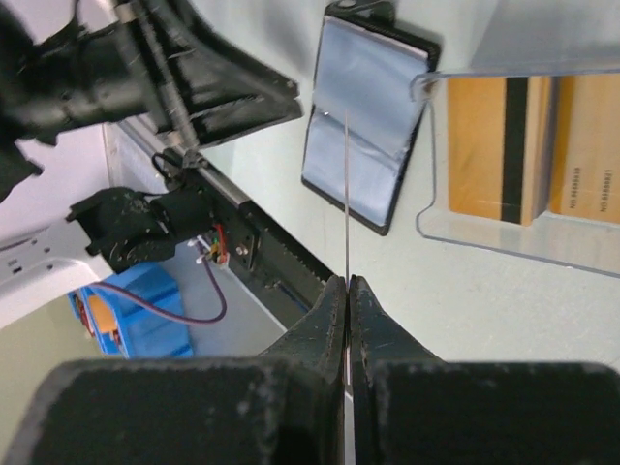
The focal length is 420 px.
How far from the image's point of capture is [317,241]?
1.415 feet

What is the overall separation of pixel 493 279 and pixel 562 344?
0.208 ft

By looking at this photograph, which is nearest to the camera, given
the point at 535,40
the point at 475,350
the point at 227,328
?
the point at 535,40

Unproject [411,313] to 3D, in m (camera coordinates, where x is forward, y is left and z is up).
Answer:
(0.370, -0.092, -0.073)

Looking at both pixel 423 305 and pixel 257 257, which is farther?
pixel 257 257

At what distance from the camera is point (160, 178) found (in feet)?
2.123

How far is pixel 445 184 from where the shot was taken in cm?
29.7

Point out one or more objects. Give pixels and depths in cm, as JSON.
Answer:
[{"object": "card holder", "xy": [362, 116], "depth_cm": 31.9}]

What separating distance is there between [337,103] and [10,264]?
1.154 feet

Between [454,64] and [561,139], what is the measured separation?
0.082 m

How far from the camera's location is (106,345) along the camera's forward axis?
0.829 meters

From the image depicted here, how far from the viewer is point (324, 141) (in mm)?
363

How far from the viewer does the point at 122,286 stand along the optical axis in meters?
0.721

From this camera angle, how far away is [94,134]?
0.747 m

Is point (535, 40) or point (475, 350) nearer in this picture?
point (535, 40)

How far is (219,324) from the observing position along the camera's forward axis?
694 millimetres

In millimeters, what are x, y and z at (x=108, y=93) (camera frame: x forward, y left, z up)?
(291, 133, 93)

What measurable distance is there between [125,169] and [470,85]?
0.646m
